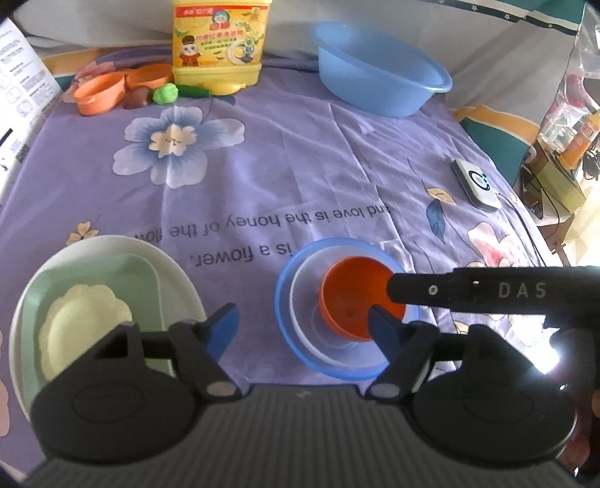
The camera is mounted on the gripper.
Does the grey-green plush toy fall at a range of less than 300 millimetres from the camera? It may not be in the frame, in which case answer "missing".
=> missing
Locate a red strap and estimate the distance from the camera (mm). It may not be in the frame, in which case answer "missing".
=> missing
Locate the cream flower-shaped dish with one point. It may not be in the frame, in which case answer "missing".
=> (82, 319)
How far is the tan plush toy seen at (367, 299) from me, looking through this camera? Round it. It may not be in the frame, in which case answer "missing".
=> missing
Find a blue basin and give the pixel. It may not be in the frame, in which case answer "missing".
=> (379, 82)
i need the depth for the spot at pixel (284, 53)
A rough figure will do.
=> I'd say 462 millimetres.
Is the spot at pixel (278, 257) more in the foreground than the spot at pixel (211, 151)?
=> Yep.
